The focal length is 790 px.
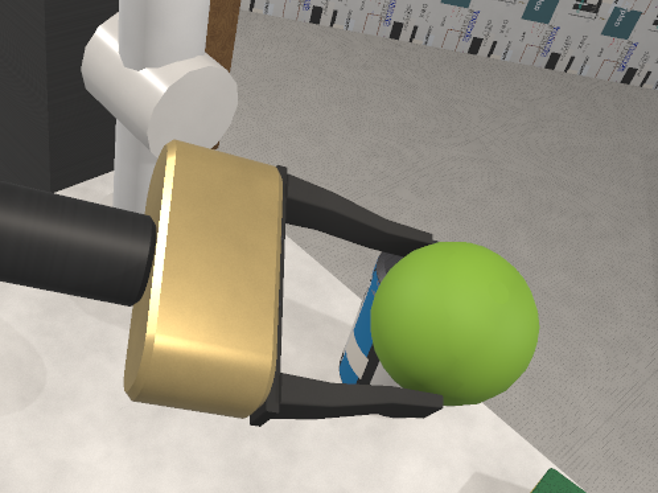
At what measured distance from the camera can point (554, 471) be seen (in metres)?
0.516

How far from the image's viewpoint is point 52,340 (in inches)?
21.12

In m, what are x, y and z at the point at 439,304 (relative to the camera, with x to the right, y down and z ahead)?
(0.051, 0.027, 0.370)

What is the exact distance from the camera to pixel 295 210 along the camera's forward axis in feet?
1.315

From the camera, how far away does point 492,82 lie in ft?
9.074

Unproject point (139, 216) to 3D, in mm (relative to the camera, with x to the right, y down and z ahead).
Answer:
(-83, -13, 344)

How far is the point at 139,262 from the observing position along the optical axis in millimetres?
332

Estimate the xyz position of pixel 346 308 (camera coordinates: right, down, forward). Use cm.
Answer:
(1.4, 4.9, 62.5)

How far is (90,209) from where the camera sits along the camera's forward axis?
33.3 cm

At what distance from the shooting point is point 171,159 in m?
0.359

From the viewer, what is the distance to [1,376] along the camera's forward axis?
50.6cm

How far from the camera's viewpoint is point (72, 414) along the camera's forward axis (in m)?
0.497
